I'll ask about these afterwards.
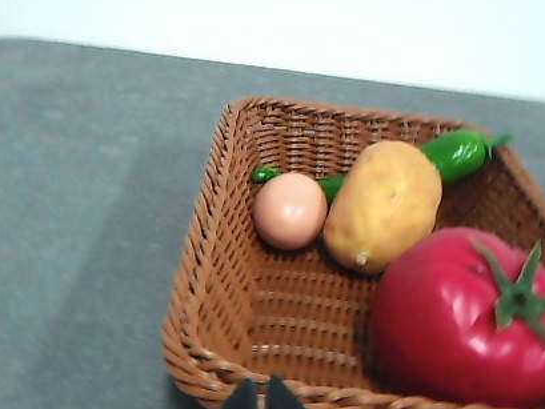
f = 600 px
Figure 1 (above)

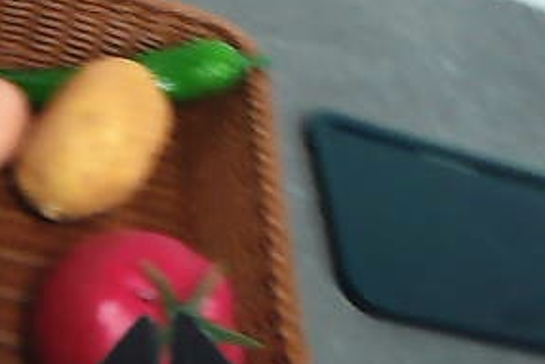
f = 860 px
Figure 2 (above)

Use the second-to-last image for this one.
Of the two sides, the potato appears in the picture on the right.
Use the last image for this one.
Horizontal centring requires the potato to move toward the right.
